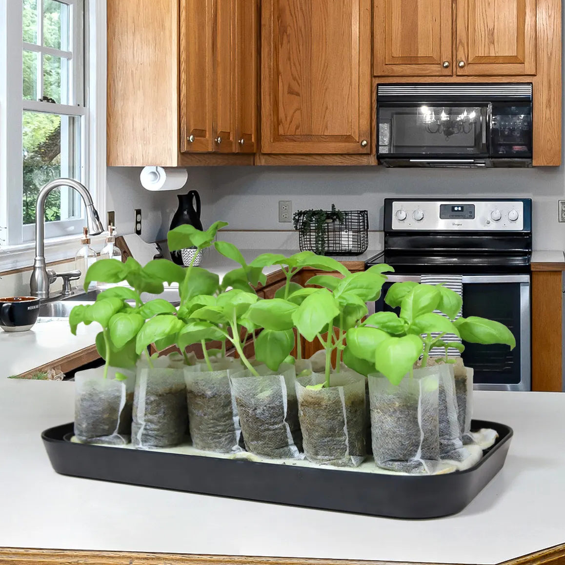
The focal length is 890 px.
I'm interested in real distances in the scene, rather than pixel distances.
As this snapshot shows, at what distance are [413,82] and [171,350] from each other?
6.90 ft

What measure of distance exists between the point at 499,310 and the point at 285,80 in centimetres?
145

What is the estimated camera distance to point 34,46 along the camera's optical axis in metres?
3.07

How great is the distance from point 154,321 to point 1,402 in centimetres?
59

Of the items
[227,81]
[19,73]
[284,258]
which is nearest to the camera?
[284,258]

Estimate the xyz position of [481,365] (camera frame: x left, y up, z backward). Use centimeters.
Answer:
(-85, -36, -382)

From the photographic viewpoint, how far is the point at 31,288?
278 centimetres

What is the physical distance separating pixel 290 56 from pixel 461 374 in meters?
3.40

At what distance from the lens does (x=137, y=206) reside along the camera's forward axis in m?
3.82

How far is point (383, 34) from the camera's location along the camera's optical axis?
4090 mm

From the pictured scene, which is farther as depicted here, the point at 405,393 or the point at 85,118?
the point at 85,118

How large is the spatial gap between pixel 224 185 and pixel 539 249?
63.7 inches

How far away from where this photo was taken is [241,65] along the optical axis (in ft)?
13.1

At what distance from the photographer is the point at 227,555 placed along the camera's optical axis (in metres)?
0.78

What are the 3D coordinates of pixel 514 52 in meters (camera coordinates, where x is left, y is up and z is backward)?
(-1.04, 1.03, -4.03)

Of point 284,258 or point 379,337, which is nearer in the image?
point 379,337

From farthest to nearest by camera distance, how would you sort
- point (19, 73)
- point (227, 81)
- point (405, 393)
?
point (227, 81) > point (19, 73) > point (405, 393)

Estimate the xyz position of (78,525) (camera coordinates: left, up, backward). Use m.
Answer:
(0.19, -0.23, -0.85)

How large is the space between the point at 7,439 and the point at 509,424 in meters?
0.66

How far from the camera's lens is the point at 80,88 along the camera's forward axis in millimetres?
3381

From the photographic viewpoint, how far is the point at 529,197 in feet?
14.3

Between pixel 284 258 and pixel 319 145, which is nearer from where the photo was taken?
pixel 284 258

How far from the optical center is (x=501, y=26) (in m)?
4.01
